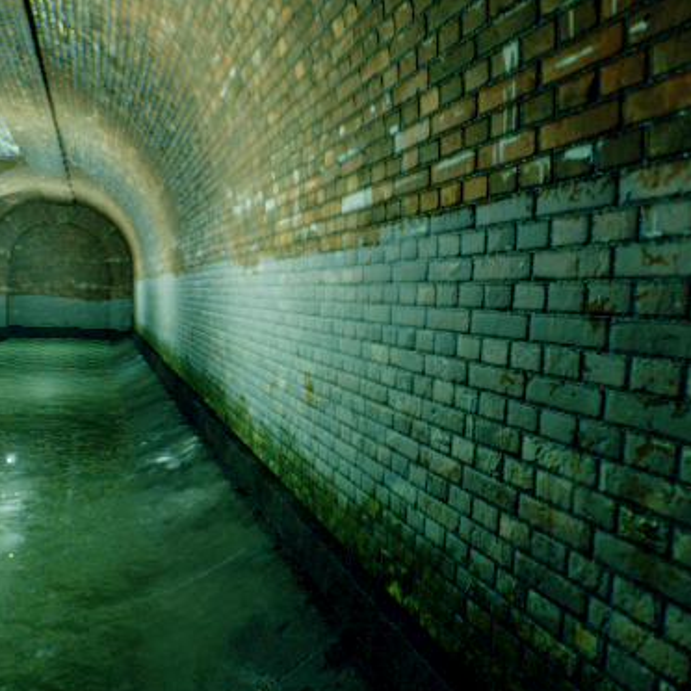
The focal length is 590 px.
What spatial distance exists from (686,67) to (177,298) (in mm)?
9224

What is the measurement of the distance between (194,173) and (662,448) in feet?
22.0

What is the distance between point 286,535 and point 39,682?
145 centimetres

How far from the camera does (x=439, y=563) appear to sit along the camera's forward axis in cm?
226

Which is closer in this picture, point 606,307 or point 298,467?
point 606,307

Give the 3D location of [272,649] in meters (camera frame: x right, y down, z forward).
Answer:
(-0.34, 1.44, 2.82)

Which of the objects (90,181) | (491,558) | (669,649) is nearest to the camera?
(669,649)

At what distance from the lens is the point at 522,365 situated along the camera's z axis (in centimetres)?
182

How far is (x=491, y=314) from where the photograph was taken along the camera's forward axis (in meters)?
1.97

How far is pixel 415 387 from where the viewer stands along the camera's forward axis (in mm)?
2457

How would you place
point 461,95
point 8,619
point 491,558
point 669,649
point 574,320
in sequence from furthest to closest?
point 8,619 > point 461,95 > point 491,558 > point 574,320 > point 669,649

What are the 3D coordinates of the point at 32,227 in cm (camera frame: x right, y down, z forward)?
(-1048, -395, 2059)

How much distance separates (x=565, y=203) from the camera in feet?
5.41

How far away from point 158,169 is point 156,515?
599 cm

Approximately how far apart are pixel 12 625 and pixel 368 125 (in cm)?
348

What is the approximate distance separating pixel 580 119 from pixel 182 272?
817 centimetres

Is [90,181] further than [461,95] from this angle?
Yes

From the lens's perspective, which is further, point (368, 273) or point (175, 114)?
point (175, 114)

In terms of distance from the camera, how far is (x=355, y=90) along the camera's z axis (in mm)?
2910

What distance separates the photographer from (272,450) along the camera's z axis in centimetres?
448

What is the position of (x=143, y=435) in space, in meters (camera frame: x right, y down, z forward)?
(-2.45, 1.11, 7.39)

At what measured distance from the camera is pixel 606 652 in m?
1.50

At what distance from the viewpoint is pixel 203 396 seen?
7.41 metres
